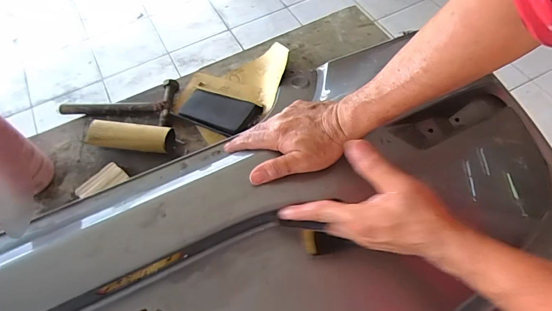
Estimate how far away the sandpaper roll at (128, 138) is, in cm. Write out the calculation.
Edge pixels: (85, 131), (174, 141)
Actual size parallel to the image plane ≈ 15.1 cm
Size in pixels = √((174 − 85)² + (141 − 131)²) = 90 px
Focal length ≈ 360 px
Distance = focal length × actual size ÷ size in pixels = 360 × 15.1 ÷ 90 = 60.4 cm
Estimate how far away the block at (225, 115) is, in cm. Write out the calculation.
Edge pixels: (188, 99), (254, 125)
Actual size parallel to the image plane ≈ 12.3 cm
Size in pixels = √((254 − 188)² + (125 − 99)²) = 71 px
Distance = focal length × actual size ÷ size in pixels = 360 × 12.3 ÷ 71 = 62.4 cm
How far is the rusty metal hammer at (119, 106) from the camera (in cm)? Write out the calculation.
Edge pixels: (58, 112), (179, 84)
Actual size parallel to the image plane ≈ 22.9 cm
Size in pixels = √((179 − 58)² + (112 − 84)²) = 124 px
Distance = focal length × actual size ÷ size in pixels = 360 × 22.9 ÷ 124 = 66.5 cm
